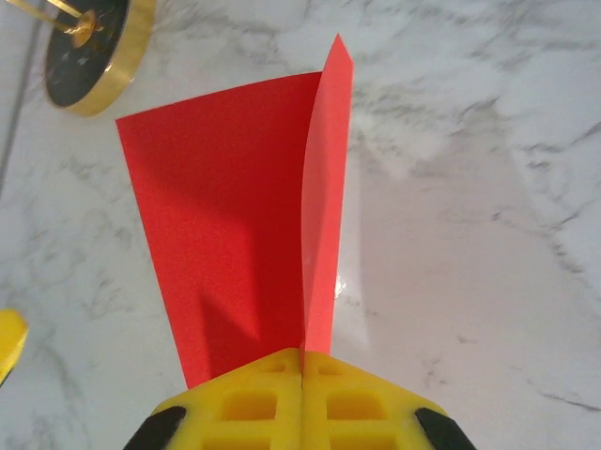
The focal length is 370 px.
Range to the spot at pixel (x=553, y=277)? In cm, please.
Approximately 13.4 cm.
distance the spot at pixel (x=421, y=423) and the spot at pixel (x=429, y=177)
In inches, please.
Approximately 4.9 in.
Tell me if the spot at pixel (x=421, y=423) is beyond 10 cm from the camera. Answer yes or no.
No.
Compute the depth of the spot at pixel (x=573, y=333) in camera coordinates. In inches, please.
Approximately 5.1 in.
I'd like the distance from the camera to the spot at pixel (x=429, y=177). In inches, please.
Approximately 6.5 in.
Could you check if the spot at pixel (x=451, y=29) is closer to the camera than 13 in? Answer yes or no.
Yes.
